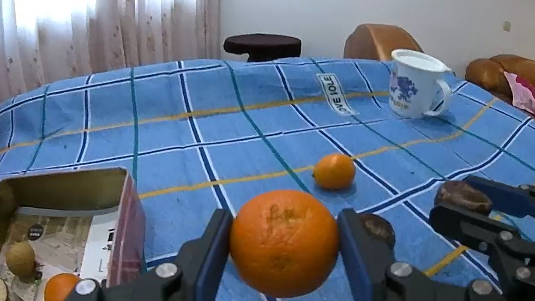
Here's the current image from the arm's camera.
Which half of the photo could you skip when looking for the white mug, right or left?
left
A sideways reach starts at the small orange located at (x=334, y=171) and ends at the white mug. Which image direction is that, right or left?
right
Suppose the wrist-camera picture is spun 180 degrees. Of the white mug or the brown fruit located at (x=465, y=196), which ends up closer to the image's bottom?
the white mug
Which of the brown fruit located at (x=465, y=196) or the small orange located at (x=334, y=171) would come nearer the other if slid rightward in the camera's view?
the small orange
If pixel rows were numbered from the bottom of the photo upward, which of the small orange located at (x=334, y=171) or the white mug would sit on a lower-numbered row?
the small orange
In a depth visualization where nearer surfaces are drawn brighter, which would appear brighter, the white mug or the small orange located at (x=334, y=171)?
the small orange
